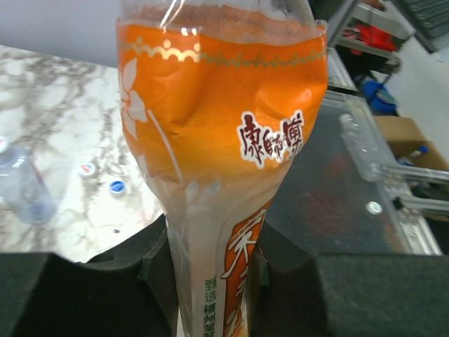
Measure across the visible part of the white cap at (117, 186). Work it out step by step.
Actual size: about 3.4 cm
Opposite edges: (117, 180), (117, 197)
Apparent size = 197 - 180 = 17 px
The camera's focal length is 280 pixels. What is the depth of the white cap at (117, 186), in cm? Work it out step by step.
Depth = focal length * actual size / apparent size = 280 * 3.4 / 17 = 56.0 cm
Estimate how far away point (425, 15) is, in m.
0.52
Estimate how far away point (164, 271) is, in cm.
8.5
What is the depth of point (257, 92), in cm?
6.4
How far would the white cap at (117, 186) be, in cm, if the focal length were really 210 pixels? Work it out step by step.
Depth = focal length * actual size / apparent size = 210 * 3.4 / 17 = 42.0 cm
